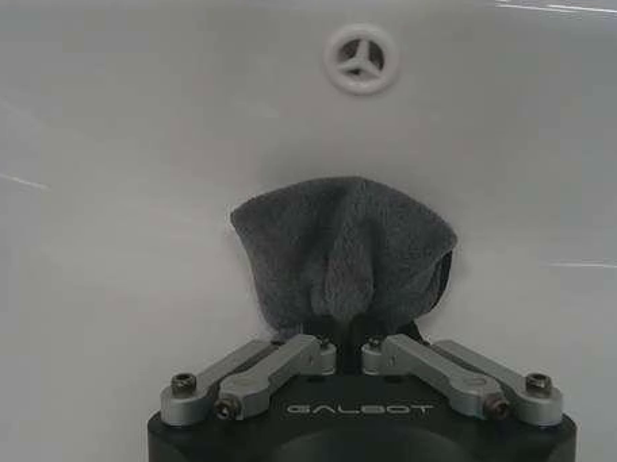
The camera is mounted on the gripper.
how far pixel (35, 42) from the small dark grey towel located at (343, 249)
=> 150 millimeters
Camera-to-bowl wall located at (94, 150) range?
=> 238 millimeters
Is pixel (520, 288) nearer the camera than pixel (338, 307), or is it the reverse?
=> pixel (338, 307)
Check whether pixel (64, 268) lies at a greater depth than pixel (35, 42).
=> yes
